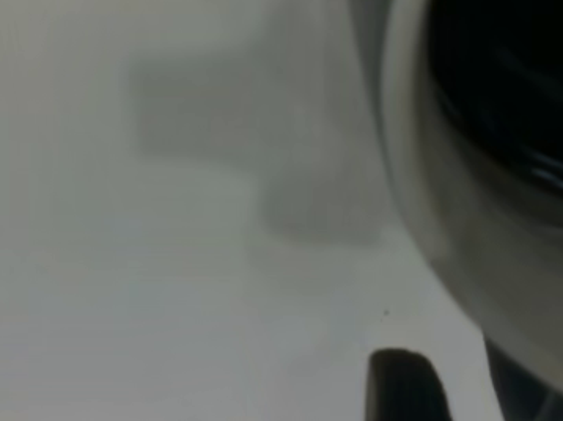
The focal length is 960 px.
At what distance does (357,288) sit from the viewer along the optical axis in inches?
8.84

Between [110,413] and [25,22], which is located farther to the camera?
[110,413]

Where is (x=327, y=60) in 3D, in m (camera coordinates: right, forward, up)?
(0.009, 0.192, 0.030)

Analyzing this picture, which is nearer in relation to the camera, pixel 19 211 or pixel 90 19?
pixel 90 19

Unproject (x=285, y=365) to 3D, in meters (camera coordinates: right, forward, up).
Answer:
(0.001, 0.241, -0.039)

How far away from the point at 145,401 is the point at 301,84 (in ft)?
0.345

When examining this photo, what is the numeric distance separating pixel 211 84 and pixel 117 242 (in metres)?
0.050

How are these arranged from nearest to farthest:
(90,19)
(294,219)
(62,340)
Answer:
(90,19) → (294,219) → (62,340)

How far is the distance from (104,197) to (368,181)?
0.060m

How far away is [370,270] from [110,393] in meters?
0.082

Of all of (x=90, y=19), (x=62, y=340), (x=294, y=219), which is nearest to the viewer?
(x=90, y=19)

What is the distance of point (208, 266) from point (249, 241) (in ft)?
0.042

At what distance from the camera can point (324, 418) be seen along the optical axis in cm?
25.0

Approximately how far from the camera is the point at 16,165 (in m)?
0.215

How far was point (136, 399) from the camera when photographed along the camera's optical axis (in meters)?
0.255

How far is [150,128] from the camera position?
20.6 centimetres

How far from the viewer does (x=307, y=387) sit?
245 millimetres

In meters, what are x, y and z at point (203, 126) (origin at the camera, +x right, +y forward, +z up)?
(-0.017, 0.204, 0.018)

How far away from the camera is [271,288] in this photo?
22.7cm

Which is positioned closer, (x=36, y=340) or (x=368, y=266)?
(x=368, y=266)

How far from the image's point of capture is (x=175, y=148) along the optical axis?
0.208m

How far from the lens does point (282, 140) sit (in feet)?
0.668
